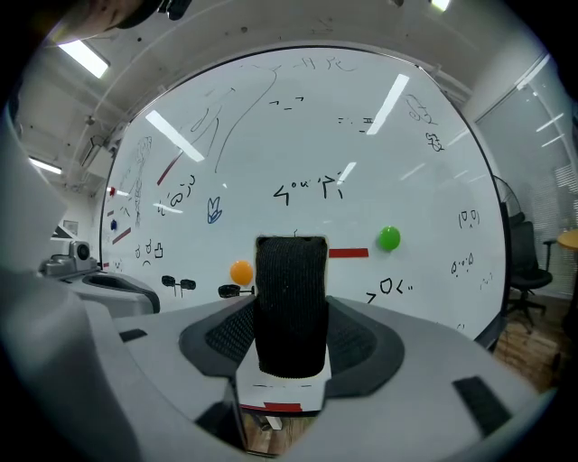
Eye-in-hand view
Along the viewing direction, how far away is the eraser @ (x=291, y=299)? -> 91 millimetres
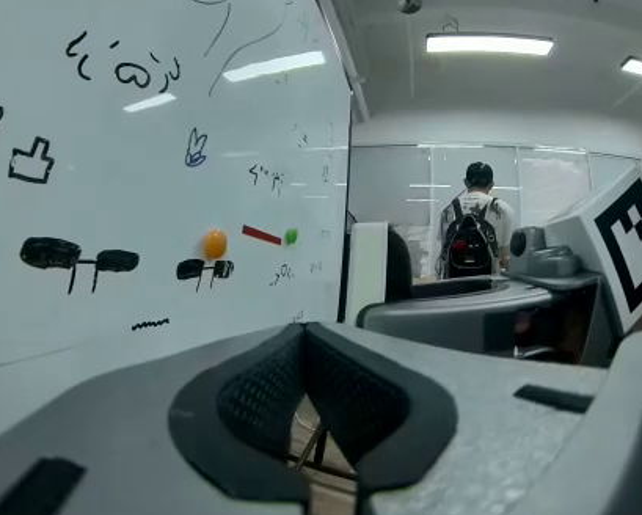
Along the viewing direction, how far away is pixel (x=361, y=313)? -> 132 millimetres
